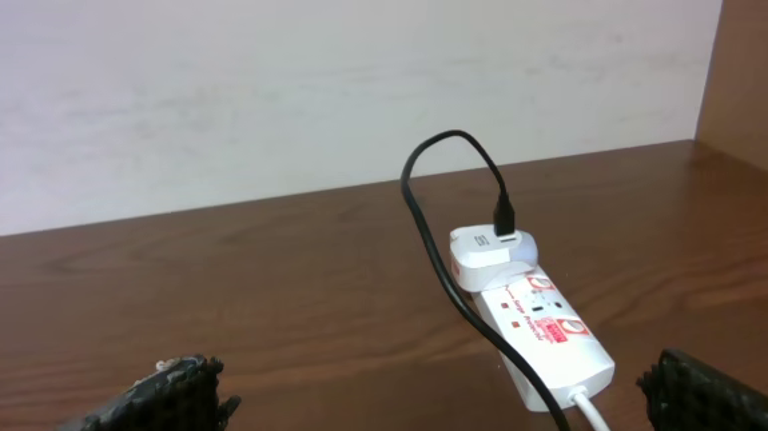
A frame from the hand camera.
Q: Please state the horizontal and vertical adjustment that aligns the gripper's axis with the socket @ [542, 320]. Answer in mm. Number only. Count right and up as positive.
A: 86, -115
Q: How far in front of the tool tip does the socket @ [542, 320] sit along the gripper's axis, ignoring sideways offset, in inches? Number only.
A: 7.5
